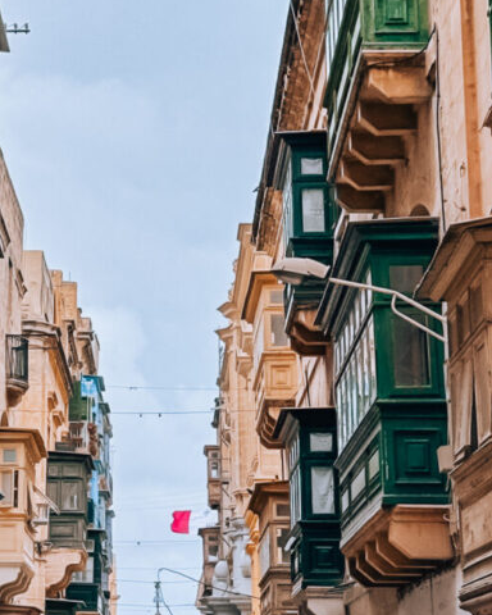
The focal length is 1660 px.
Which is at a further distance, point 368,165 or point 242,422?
point 242,422

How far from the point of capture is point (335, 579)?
25.7m

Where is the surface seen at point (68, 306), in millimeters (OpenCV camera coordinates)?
(-7741, -21, 72215)

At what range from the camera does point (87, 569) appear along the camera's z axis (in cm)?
6381

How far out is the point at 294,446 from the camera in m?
27.5

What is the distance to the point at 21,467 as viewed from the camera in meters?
42.6

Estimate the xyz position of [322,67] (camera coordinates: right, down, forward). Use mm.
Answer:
(1367, -4292, 29541)

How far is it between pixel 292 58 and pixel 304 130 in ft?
5.16

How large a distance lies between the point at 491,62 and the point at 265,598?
851 inches

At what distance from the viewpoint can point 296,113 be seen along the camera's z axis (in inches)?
1327

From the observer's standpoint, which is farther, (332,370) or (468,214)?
(332,370)

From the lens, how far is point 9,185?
150 feet

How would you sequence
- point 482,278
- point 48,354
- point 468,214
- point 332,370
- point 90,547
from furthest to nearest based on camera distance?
point 90,547 > point 48,354 > point 332,370 > point 468,214 > point 482,278

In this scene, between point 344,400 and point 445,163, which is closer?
point 445,163

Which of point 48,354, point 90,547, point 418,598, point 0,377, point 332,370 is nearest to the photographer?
point 418,598

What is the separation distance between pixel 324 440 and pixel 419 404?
9093 millimetres

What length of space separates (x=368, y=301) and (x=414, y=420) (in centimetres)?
148

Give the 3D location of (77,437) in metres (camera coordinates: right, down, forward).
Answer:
(-6.76, 5.21, 66.65)

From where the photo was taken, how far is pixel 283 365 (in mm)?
36857

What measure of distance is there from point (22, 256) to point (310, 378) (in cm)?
2539

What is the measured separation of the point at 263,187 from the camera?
38.6 m

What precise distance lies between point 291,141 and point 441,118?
33.7ft

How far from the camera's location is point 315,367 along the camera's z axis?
30185 mm
